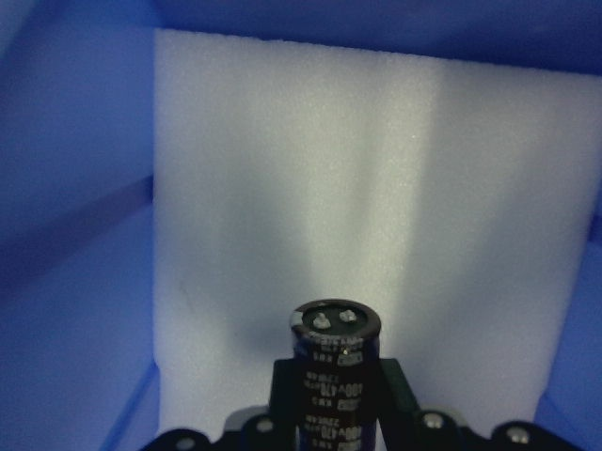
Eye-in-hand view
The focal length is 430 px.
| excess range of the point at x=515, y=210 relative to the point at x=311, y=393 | 4.9cm. |
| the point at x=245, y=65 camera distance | 16.6cm. |
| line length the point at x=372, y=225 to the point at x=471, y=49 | 7.6cm. |
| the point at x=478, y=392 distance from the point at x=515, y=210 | 8.7cm. |
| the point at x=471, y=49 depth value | 16.0cm. |
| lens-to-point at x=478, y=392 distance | 20.2cm. |
